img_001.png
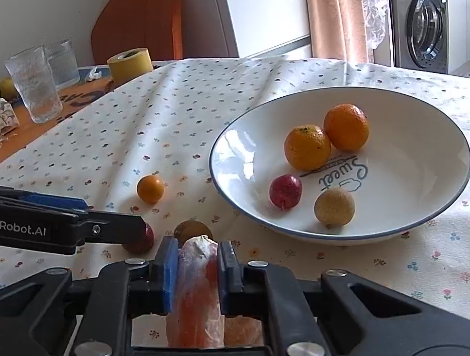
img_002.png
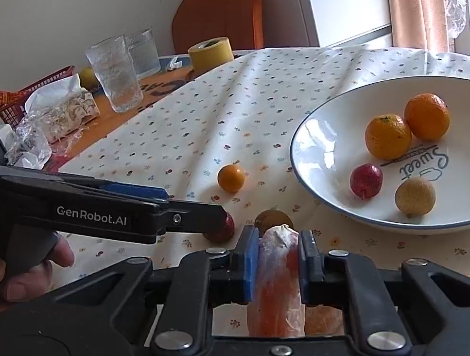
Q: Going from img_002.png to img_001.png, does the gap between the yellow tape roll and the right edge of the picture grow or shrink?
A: Grow
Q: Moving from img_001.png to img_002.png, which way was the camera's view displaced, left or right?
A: Left
